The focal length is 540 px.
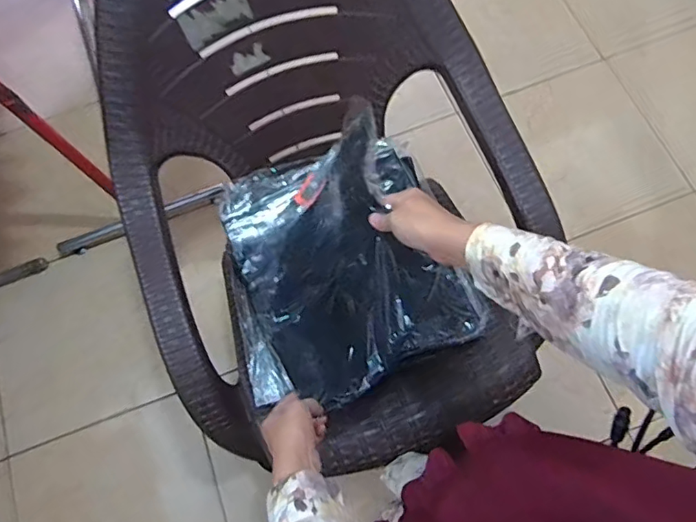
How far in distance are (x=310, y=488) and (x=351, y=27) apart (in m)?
0.63

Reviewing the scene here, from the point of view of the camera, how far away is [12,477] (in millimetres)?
1074

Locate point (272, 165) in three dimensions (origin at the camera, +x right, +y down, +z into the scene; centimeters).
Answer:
(-12.5, -15.9, 88.8)

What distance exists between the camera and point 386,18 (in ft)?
2.54

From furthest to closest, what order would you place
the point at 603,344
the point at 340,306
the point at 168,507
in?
1. the point at 168,507
2. the point at 340,306
3. the point at 603,344

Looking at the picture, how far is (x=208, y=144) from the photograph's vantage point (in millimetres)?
821

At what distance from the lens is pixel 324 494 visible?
481 mm

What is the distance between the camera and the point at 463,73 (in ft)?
2.53

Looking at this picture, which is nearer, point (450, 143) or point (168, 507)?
point (168, 507)

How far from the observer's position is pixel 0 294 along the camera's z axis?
1.21 m

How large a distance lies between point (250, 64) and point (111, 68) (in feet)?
0.64

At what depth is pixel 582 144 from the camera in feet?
4.27

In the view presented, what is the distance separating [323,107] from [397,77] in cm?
13.6

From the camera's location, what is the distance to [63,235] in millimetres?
1311

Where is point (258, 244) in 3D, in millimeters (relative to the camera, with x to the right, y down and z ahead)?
(-140, -26, 838)

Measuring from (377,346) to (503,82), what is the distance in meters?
0.99

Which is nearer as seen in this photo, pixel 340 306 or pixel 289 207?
pixel 340 306

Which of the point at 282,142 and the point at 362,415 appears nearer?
the point at 362,415

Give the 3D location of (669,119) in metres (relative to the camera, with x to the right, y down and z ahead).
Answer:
(0.764, -0.336, 1.275)

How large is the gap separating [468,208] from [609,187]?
33.2cm

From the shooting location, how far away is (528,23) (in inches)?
53.71

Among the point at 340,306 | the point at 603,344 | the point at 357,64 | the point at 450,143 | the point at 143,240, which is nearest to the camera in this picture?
the point at 603,344

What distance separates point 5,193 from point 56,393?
0.56 m
